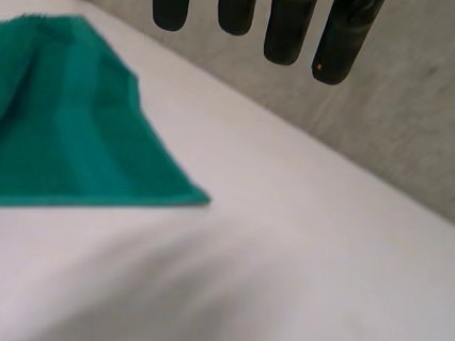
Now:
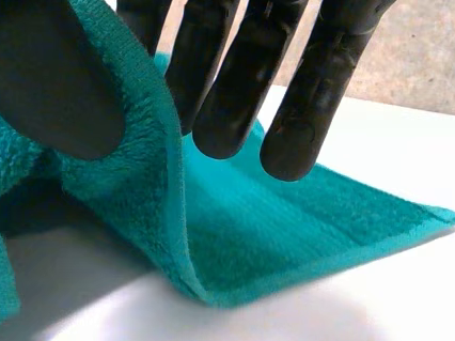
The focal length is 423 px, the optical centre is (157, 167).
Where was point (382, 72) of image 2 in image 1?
[265, 77]
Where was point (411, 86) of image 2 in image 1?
[277, 94]
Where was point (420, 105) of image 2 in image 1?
[278, 111]
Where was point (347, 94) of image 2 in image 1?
[233, 85]
